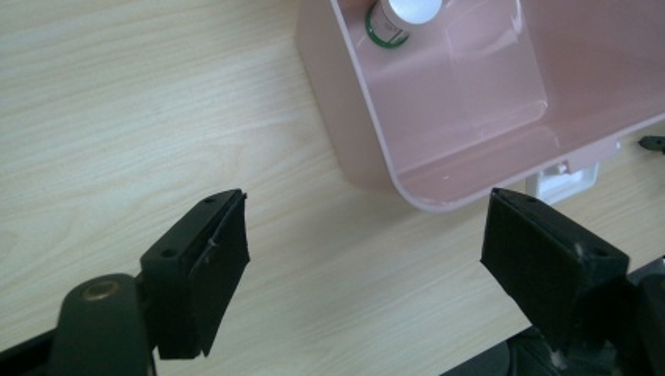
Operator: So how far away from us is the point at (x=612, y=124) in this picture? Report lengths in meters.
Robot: Its depth is about 0.221 m.
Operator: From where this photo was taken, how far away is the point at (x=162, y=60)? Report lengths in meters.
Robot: 0.250 m.
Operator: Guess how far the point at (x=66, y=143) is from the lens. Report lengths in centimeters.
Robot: About 24.0 cm from the camera.
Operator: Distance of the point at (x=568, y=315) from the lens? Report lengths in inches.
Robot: The point at (x=568, y=315) sits about 2.7 in away.
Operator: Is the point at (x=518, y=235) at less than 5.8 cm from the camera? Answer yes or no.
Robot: no
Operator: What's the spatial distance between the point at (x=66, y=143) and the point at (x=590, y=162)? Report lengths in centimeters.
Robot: ~33.1 cm
